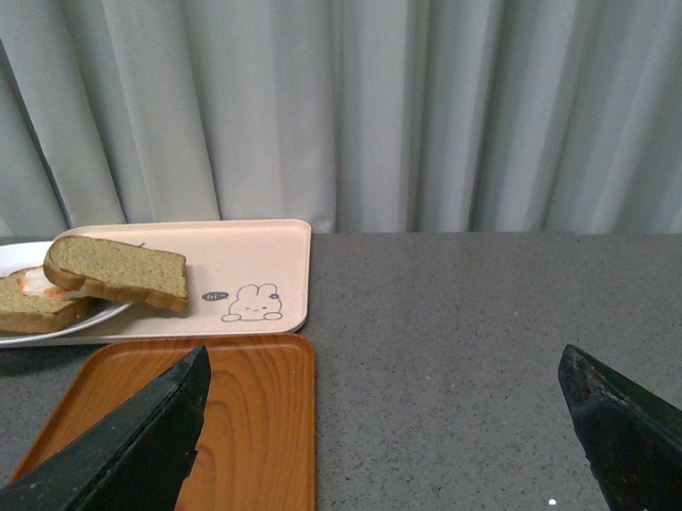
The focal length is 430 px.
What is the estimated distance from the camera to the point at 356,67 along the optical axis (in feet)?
1.80

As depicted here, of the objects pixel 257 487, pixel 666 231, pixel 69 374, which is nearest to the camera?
pixel 257 487

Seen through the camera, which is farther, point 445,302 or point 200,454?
point 445,302

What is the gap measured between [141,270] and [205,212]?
185mm

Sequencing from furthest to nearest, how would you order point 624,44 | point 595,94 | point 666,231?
point 666,231 → point 595,94 → point 624,44

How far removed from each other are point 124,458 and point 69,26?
2.058 feet

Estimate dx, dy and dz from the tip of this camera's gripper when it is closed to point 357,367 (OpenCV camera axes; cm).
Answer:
(0.7, 8.3, 31.4)

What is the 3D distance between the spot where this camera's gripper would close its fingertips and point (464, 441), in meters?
0.29

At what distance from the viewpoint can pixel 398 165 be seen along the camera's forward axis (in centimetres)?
60.3

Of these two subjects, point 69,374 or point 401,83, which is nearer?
point 69,374

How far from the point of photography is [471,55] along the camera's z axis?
538 millimetres

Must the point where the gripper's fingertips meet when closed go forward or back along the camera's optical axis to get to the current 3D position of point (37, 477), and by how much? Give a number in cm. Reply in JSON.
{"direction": "back", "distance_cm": 3.9}

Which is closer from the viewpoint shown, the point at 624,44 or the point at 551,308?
the point at 551,308

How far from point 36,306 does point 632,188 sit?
783mm

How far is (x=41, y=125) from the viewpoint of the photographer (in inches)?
21.26

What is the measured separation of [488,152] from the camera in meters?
0.63

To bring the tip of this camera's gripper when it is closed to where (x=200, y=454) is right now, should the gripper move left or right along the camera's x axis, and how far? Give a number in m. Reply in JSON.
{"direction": "left", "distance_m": 0.119}

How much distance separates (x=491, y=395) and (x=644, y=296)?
0.27m

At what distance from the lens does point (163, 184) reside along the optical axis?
606mm

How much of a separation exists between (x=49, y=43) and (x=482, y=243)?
61.5 centimetres

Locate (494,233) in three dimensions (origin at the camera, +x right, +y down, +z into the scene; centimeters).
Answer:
(23.7, -4.1, 65.6)

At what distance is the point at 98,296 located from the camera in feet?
1.44

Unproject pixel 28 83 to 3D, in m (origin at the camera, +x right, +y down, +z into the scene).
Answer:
(-0.381, -0.215, 0.511)

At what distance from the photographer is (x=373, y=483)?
1.031 ft

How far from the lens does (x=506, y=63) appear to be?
564mm

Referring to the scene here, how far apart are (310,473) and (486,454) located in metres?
0.14

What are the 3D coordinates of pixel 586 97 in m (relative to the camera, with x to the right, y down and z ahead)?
(0.336, -0.224, 0.577)
